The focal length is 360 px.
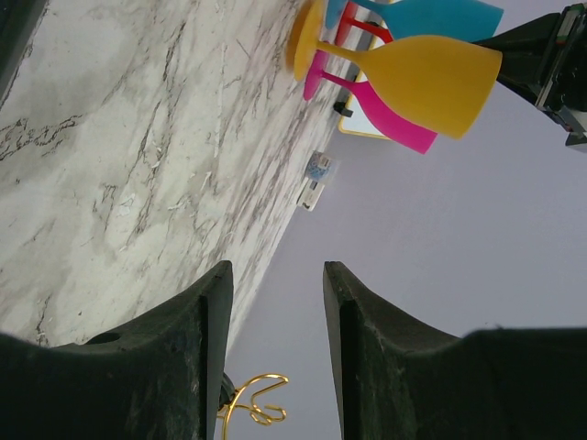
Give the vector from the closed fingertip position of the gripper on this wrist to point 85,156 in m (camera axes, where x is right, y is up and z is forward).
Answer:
(-0.085, 0.047, 0.008)

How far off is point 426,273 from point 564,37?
60.5 centimetres

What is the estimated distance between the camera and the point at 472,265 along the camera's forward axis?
0.796 m

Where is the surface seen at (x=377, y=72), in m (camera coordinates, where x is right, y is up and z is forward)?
(0.066, 0.119, 0.288)

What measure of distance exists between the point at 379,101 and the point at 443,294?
53.8 cm

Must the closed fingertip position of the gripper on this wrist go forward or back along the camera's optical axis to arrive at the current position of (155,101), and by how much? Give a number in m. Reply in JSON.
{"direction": "forward", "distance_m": 0.037}

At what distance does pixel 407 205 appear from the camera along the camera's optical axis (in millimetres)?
823

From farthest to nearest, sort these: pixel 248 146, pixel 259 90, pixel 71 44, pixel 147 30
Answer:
pixel 248 146, pixel 259 90, pixel 147 30, pixel 71 44

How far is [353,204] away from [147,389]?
31.50 inches

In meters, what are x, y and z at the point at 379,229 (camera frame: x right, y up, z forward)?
(0.192, -0.018, 0.828)

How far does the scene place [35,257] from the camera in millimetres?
155

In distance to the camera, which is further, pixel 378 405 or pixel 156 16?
pixel 156 16

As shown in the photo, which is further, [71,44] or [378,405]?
[71,44]

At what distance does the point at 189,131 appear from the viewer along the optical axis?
231 millimetres

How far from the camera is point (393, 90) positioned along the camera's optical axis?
283 millimetres

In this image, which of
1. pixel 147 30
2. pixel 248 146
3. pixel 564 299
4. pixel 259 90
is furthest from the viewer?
pixel 564 299

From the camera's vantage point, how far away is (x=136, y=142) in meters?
0.185

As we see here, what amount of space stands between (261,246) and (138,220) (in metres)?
0.416

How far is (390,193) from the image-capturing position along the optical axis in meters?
0.829

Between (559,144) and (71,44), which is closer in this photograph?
(71,44)

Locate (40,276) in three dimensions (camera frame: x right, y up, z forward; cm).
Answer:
(-11.6, -2.5, 16.3)

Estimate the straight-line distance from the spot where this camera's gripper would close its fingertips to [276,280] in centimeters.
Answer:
71.3

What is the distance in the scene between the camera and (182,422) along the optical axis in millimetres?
76

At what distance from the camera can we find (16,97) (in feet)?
0.386

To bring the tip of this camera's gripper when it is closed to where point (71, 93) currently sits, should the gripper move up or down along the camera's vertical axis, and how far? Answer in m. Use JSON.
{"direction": "up", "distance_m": 0.067}

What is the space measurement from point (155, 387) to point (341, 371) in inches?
2.15

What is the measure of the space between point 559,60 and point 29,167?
1.126 feet
